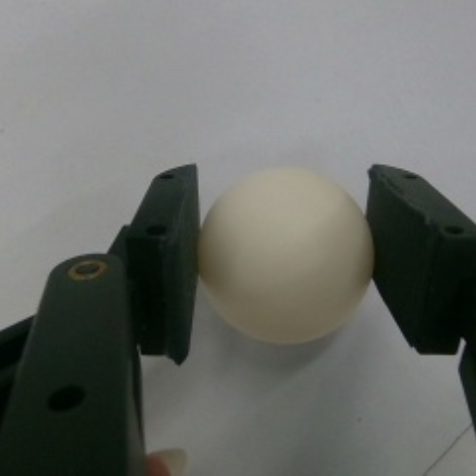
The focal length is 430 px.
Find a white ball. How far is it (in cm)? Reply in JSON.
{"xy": [286, 238], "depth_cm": 7.9}
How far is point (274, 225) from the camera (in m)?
0.080
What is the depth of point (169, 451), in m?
0.104
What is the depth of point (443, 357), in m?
0.119
